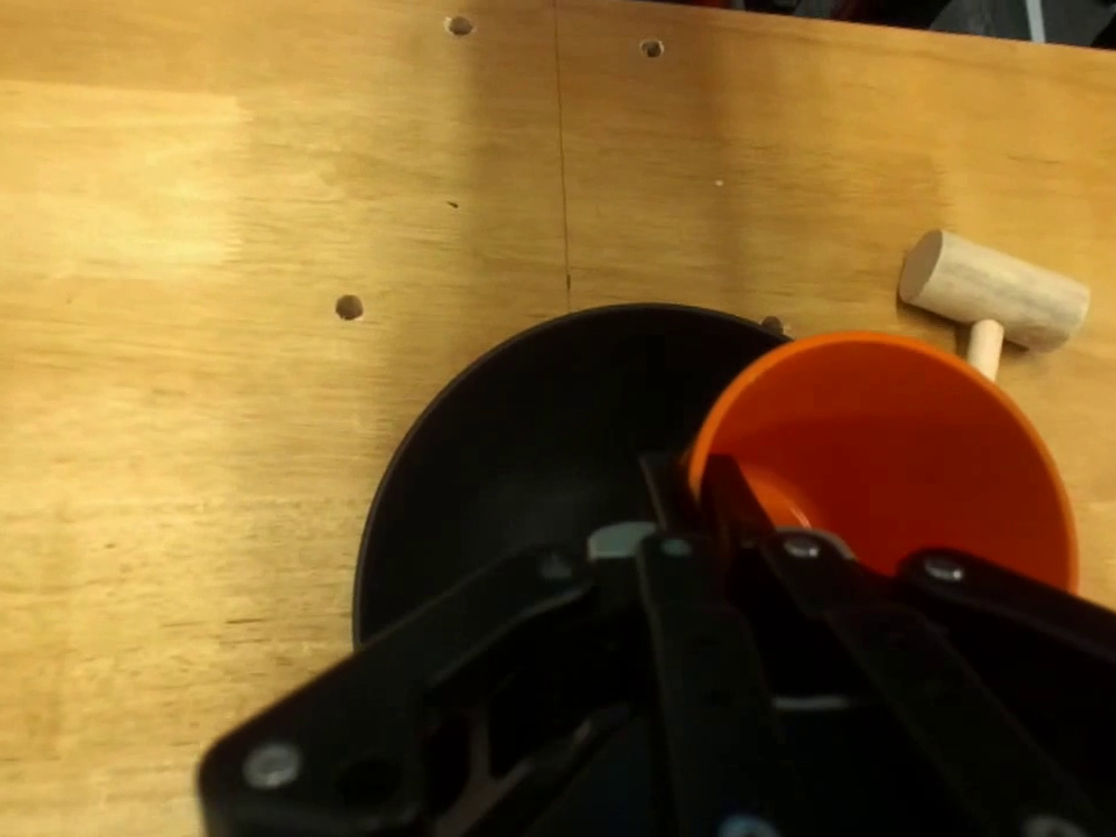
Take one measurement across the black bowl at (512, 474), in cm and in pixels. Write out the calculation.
Actual size ≈ 13.3 cm
Edge pixels: (367, 519), (785, 339)
Size in pixels = √((785 - 367)² + (519 - 339)²) = 455 px
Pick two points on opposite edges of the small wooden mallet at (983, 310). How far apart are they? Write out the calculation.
Actual size ≈ 6.5 cm
Edge pixels: (900, 279), (1064, 341)
Size in pixels = √((1064 - 900)² + (341 - 279)²) = 175 px
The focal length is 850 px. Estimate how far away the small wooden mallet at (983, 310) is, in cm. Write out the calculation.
Depth = focal length · actual size / size in pixels = 850 · 6.5 / 175 = 31.6 cm
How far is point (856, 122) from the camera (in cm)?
37.0
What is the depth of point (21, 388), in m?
0.275
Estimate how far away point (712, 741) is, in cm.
8.0
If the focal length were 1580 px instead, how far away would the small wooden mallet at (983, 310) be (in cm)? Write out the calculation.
Depth = focal length · actual size / size in pixels = 1580 · 6.5 / 175 = 58.7 cm
